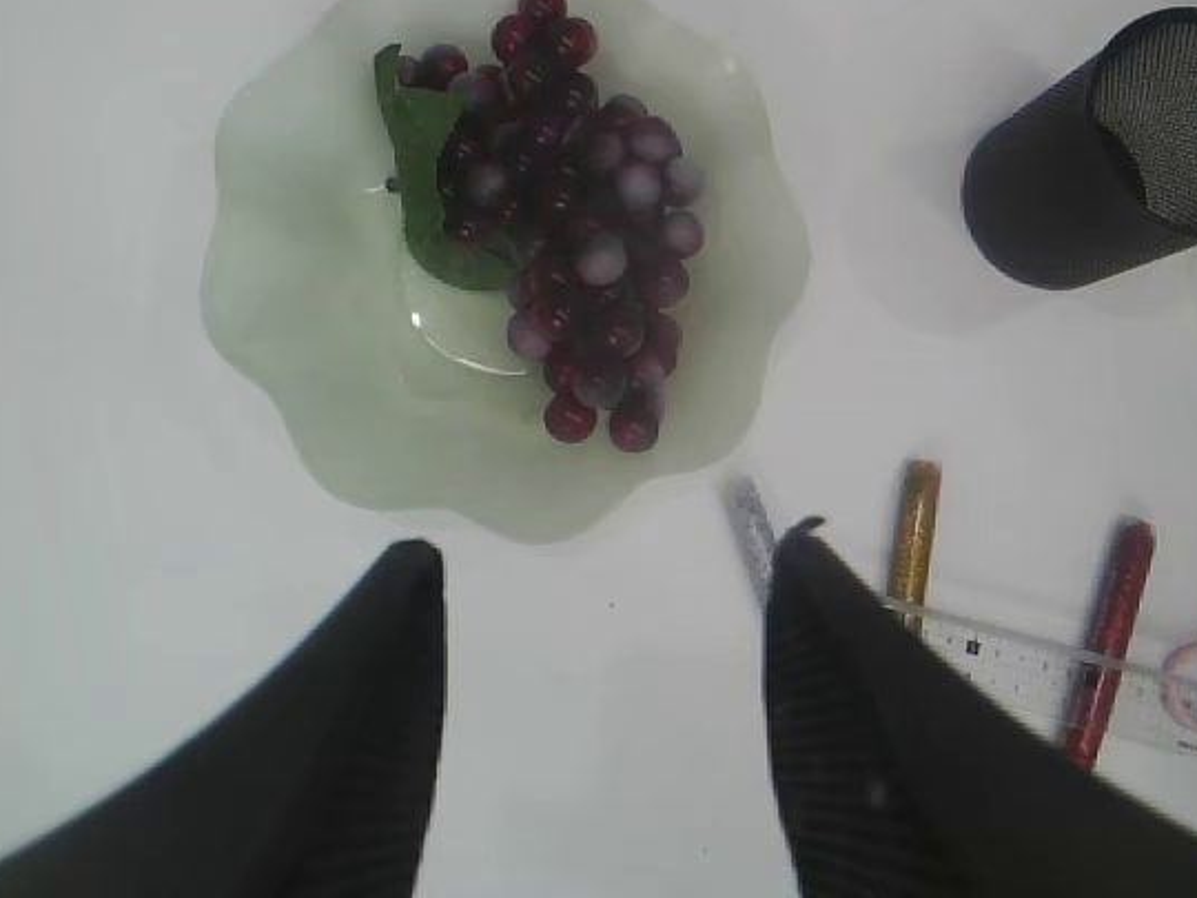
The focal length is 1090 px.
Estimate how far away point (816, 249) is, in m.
0.462
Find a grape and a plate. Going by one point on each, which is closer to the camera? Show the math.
Grape: pixel (570, 422), depth ≈ 37.4 cm
Plate: pixel (393, 382), depth ≈ 42.7 cm
Compare the depths: 37.4 < 42.7
Closer to the camera: grape
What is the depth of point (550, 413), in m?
0.377
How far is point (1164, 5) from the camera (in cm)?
49.4
